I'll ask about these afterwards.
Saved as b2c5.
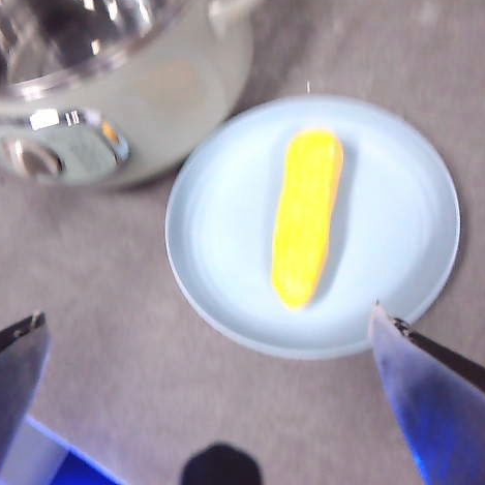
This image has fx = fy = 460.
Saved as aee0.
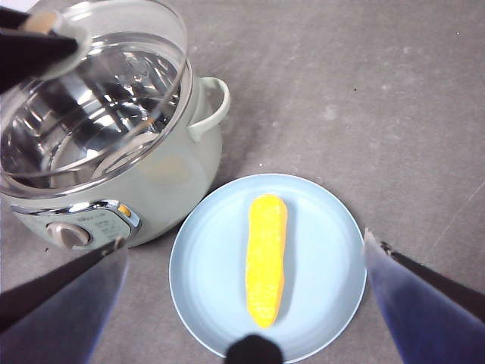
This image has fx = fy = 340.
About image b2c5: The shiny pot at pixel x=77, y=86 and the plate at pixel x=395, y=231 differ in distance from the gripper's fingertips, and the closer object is the shiny pot.
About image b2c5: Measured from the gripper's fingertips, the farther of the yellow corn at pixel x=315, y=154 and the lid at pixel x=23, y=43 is the lid.
